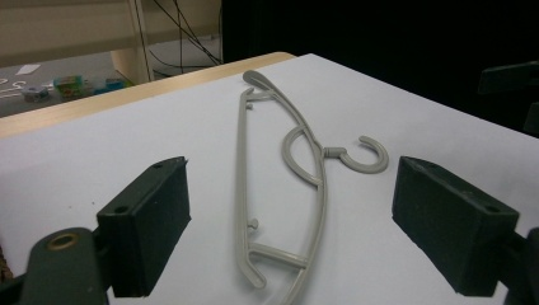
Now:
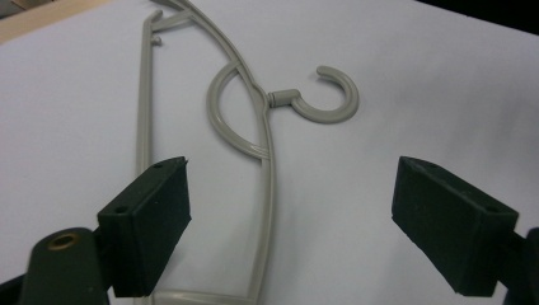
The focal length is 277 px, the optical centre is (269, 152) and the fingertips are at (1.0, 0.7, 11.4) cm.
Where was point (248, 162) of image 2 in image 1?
[309, 187]
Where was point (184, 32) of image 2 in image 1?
[268, 103]
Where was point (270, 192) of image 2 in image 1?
[322, 206]
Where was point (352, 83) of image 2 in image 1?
[384, 149]
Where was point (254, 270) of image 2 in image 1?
[310, 245]
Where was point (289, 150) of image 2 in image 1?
[336, 184]
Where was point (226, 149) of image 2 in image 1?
[294, 177]
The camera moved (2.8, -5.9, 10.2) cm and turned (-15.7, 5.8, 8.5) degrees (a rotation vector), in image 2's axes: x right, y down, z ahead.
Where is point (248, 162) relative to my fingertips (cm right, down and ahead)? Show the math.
Same point in image 1: (309, 187)
Lens distortion: small
Corrected for the turn = (309, 187) rotated by (15.7, -5.8, -8.5) degrees = (280, 107)
Shift in y = 107 - 162 = -55 px
Pixels from centre = 107 - 152 = -45 px
Depth = (focal length × move down - pixels from centre × move ahead) / shift = (277 × (-5.9) - (-45) × 10.2) / (-55) = (-1634.3 - (-459)) / (-55) = -1175.3 / (-55) = 21.4 cm
Right of the camera = (x - centre x) × depth / focal length = (248 - 269) × 21.4 / 277 = -1.6 cm
Down from the camera = (y - centre y) × depth / focal length = (162 - 152) × 21.4 / 277 = 0.8 cm
Offset = (right, down, depth) - fingertips = (-1.6, 0.8, 21.4) - (1.0, 0.7, 11.4) = (-2.6, 0.1, 10.0) cm
Is that point where the fingertips would close? no
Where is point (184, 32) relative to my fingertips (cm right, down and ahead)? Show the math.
Same point in image 1: (268, 103)
Lens distortion: small
Corrected for the turn = (268, 103) rotated by (15.7, -5.8, -8.5) degrees = (224, 21)
Shift in x = 224 - 184 = 40 px
Pixels from centre = 224 - 269 = -45 px
Depth = (focal length × move right - pixels from centre × move ahead) / shift = (277 × 2.8 - (-45) × 10.2) / 40 = (775.6 - (-459)) / 40 = 1234.6 / 40 = 30.9 cm
Right of the camera ≈ -9.6 cm
Down from the camera ≈ -13.6 cm
Offset = (right, down, depth) - fingertips = (-9.6, -13.6, 30.9) - (1.0, 0.7, 11.4) = (-10.6, -14.3, 19.5) cm
Is that point where the fingertips would close? no
